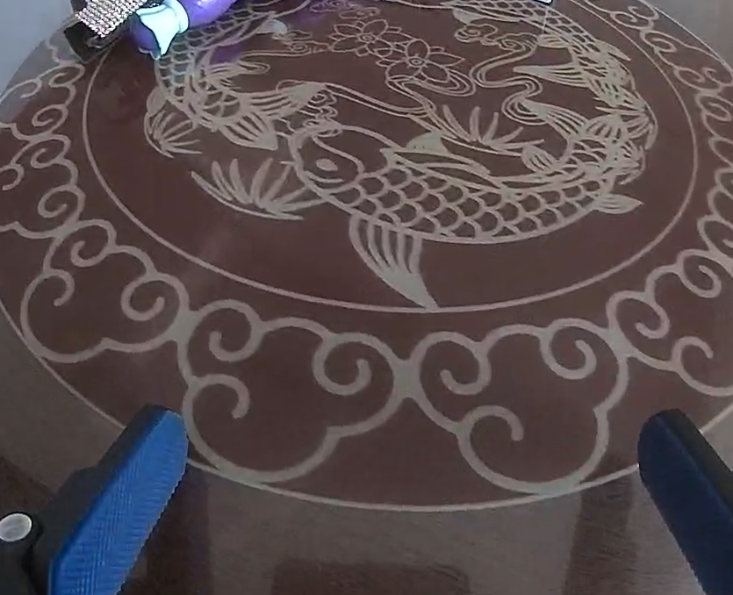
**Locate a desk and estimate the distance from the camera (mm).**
(488, 400), 129 mm

